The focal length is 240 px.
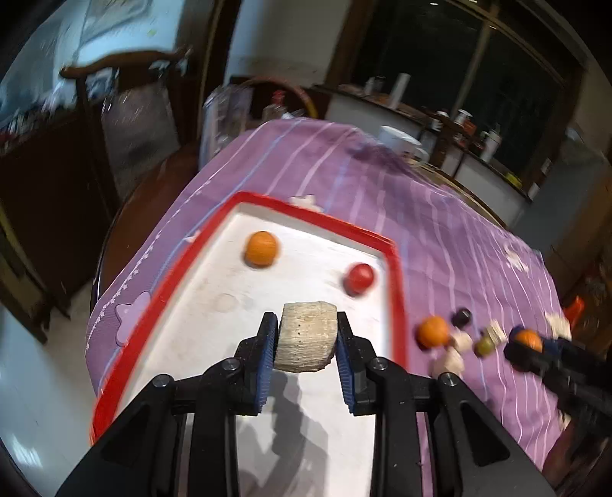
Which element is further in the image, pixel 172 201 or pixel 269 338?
pixel 172 201

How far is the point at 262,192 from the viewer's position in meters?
0.332

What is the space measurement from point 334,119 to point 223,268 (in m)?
1.605

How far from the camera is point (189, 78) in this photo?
0.944 metres

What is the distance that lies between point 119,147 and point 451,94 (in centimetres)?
187.0

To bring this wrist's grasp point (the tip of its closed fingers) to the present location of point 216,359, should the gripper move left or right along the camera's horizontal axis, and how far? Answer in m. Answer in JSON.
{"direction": "left", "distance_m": 0.069}

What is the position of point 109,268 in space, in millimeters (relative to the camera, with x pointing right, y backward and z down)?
(-240, -214, 13)

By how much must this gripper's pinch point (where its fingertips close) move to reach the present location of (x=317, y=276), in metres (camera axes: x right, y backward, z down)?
(0.013, -0.116, -0.015)

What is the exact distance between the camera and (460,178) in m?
1.385

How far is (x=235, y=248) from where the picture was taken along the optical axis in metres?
0.245

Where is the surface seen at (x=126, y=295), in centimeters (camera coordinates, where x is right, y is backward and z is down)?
(-18.6, -19.1, 4.0)

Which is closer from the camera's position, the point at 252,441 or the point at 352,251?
the point at 252,441

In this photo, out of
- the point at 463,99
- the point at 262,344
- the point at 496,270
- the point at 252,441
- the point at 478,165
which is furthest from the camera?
the point at 478,165

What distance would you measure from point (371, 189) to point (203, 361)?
1.195ft

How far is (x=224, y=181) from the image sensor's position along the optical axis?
318 mm

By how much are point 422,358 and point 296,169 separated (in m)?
0.320

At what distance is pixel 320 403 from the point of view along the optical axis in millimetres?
158

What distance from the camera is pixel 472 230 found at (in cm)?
46.3

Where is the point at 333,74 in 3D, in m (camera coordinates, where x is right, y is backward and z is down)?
(0.192, -1.234, -1.239)

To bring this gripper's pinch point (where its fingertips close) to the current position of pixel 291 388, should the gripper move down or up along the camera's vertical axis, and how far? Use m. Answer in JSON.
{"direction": "down", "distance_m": 0.066}

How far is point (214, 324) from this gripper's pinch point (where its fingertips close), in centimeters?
9.4

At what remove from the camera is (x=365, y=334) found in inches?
8.34

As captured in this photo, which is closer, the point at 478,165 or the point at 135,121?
the point at 135,121

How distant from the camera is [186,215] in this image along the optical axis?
0.863 feet

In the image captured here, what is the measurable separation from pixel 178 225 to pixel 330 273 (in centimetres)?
18.8

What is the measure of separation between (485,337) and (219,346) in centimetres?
30.4

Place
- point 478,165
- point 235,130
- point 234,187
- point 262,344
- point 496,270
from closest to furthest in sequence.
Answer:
point 262,344 → point 234,187 → point 496,270 → point 235,130 → point 478,165
